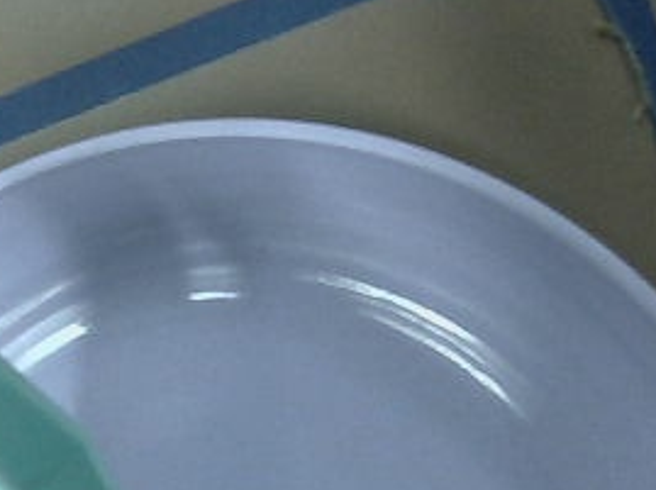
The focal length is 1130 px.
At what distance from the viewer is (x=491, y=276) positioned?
0.201 m

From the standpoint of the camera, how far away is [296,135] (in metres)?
0.199

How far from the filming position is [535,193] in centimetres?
22.1

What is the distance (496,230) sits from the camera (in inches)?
7.77

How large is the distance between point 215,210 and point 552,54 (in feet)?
0.235

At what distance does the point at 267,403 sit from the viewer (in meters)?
0.211

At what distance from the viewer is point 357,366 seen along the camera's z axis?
0.689 ft

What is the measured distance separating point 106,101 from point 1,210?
3.8 centimetres

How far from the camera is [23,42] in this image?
23.3cm

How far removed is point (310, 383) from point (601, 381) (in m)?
0.052

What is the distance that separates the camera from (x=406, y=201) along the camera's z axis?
20.0 centimetres

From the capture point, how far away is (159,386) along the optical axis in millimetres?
213

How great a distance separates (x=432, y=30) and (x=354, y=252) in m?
0.050

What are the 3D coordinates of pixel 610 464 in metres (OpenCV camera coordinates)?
(0.049, 0.038, 0.199)

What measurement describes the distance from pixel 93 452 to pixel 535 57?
4.42 inches

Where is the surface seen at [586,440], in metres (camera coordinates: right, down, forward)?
(0.045, 0.034, 0.200)

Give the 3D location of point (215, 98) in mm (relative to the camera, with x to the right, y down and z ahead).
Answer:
(-22, -29, 228)

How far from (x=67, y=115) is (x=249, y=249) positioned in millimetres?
51
